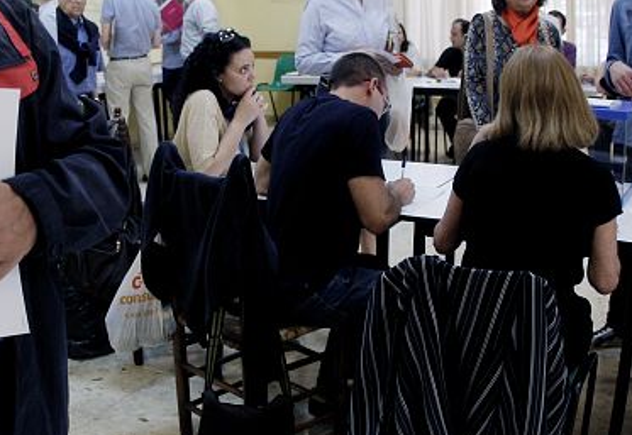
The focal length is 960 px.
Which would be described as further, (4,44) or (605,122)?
(605,122)

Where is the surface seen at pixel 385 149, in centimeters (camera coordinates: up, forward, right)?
(33, 471, 33)

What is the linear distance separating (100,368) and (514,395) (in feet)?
6.32

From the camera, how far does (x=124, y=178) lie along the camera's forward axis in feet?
4.17

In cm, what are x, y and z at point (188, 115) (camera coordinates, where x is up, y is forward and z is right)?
(37, 348, -47)

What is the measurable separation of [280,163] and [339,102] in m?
0.25

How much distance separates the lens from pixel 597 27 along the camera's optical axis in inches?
366

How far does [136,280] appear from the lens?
3215 millimetres

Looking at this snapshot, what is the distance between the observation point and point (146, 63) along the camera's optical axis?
7315mm

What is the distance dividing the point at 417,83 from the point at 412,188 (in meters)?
4.64

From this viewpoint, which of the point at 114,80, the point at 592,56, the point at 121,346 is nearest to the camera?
the point at 121,346

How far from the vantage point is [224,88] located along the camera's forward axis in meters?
3.59

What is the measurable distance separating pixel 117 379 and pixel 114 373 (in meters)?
0.07

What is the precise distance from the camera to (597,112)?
3.37 metres

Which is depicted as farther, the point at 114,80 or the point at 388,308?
the point at 114,80

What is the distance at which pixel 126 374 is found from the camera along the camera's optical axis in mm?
3651

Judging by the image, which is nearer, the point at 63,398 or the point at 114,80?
the point at 63,398

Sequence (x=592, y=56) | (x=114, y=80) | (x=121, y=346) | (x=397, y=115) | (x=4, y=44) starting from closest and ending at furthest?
(x=4, y=44)
(x=121, y=346)
(x=397, y=115)
(x=114, y=80)
(x=592, y=56)

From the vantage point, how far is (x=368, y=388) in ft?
7.81

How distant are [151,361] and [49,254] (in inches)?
107

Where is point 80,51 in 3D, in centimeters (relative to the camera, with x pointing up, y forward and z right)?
(110, 619, -156)

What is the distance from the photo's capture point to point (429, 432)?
237 centimetres

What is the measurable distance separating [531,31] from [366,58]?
1.14 meters
